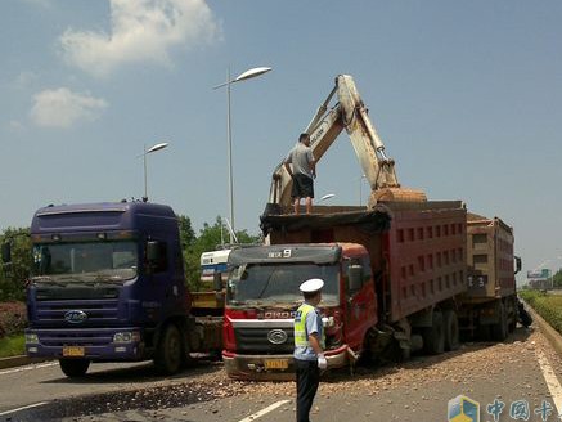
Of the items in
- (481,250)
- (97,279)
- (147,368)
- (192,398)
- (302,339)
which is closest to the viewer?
(302,339)

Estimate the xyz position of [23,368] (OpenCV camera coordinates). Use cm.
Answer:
(-571, 350, 1746)

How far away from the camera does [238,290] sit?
12.7 metres

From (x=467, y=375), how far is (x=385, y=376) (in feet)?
4.75

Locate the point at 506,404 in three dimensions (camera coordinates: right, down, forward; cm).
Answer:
(284, 244, 1004)

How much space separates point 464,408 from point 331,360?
2.66 metres

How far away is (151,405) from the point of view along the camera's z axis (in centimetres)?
1086

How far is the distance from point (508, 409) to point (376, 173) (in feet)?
31.8

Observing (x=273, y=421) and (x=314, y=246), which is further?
(x=314, y=246)

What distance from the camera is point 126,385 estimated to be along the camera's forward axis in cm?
1365

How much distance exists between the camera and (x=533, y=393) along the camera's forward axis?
438 inches

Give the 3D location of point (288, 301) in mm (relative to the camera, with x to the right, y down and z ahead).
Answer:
(118, 1394, 12190)

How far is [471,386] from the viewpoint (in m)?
11.9

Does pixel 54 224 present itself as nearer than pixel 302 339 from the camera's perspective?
No

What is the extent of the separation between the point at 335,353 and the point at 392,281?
273cm

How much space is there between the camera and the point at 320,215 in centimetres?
1438

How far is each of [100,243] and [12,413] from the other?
13.7 ft

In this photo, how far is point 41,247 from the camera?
46.8 ft

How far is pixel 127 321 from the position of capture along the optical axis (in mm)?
13740

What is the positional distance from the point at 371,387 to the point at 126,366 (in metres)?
7.81

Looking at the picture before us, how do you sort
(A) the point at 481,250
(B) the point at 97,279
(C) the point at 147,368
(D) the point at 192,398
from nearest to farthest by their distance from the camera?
(D) the point at 192,398
(B) the point at 97,279
(C) the point at 147,368
(A) the point at 481,250

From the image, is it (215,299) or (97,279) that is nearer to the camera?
(97,279)

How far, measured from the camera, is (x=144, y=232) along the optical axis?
14378 mm
